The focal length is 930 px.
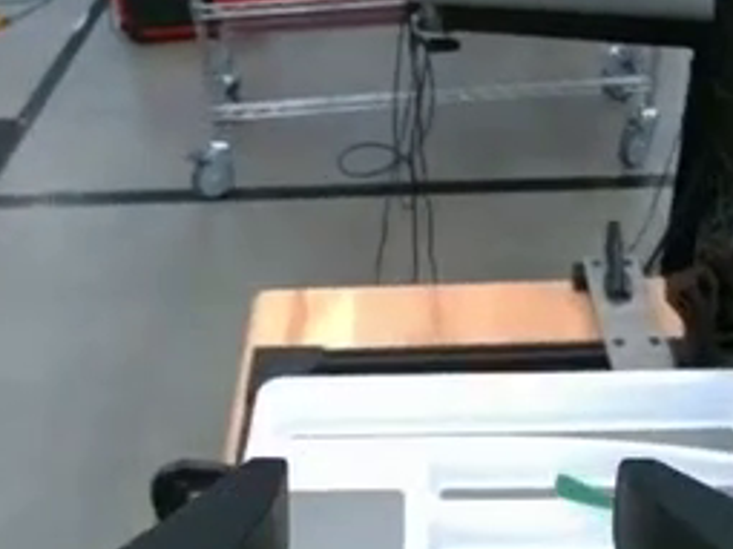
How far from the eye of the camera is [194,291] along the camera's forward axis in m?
2.296

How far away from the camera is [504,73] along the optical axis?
9.984 feet

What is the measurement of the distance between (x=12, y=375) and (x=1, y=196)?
811mm

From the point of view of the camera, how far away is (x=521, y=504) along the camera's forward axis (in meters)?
0.644

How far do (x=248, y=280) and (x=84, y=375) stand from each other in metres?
0.470

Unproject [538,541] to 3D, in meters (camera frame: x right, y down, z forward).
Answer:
(0.119, 0.185, 0.633)

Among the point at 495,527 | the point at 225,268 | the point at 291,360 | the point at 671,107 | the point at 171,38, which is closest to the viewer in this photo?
the point at 495,527

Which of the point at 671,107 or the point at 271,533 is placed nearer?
the point at 271,533

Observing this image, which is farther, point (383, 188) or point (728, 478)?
point (383, 188)

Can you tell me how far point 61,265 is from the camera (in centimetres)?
241.5

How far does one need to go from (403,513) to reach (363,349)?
17.5 centimetres

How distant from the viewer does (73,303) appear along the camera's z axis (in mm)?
2288

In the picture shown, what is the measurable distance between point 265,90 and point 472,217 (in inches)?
35.90

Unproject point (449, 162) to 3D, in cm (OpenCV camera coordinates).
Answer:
(24.2, -32.1, 273.2)

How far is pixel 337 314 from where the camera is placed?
0.862m

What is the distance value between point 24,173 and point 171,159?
1.429 ft

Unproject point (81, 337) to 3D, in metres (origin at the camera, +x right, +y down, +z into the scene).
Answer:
(-0.662, 0.149, 2.174)

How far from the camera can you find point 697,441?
2.297 feet

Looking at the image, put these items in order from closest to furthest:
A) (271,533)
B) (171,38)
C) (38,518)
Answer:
(271,533) → (38,518) → (171,38)

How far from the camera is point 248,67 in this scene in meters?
3.174

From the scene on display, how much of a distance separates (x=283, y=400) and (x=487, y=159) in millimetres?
2115

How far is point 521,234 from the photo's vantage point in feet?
7.957

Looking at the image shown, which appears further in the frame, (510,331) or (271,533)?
(510,331)
